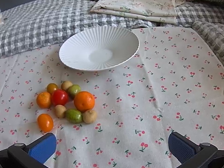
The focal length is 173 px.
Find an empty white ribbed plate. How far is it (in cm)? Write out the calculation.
Location: (99, 48)
Endpoints: (59, 53), (139, 43)
Span in pixels = sqrt((139 - 59)^2 + (53 - 43)^2) = 81 px
Physical span ≈ 21.6 cm
Depth = focal length * physical span / span in pixels = 173 * 21.6 / 81 = 46.1 cm
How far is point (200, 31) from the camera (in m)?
0.480
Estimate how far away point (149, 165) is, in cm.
26.1
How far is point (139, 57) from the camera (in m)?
0.456
